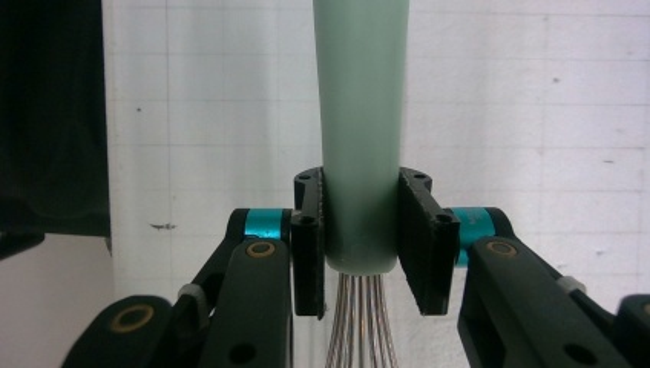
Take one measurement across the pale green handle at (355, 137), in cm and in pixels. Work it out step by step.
True size ≈ 2.0 cm
Endpoints: (322, 137), (399, 137)
Size in pixels = 399 - 322 = 77 px
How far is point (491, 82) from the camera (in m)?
0.143
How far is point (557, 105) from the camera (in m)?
0.144
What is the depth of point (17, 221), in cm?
30.3
